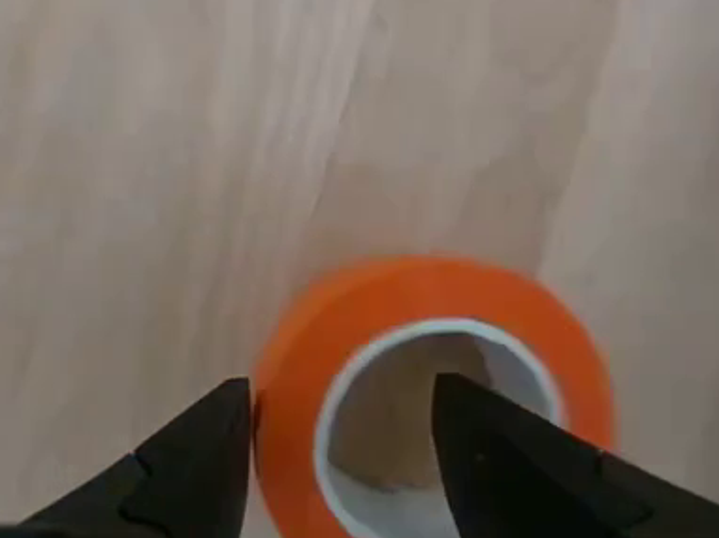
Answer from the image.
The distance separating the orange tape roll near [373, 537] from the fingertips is 2.4 cm.
